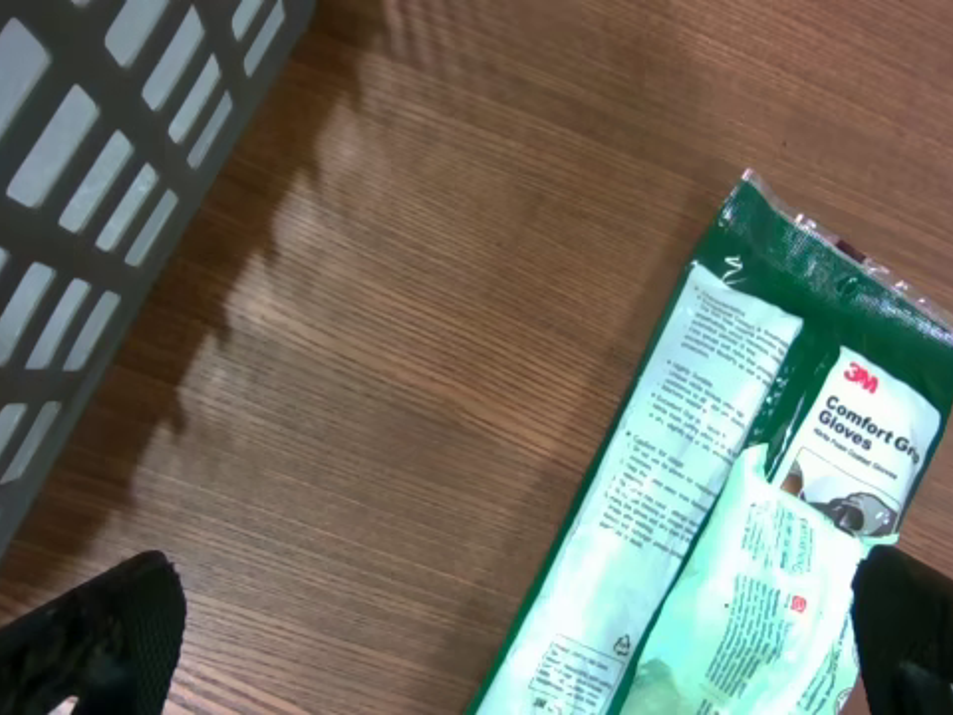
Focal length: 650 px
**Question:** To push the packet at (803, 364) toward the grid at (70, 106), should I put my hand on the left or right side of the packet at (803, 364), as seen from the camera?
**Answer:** right

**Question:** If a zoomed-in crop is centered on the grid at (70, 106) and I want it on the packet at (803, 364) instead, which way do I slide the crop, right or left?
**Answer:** right

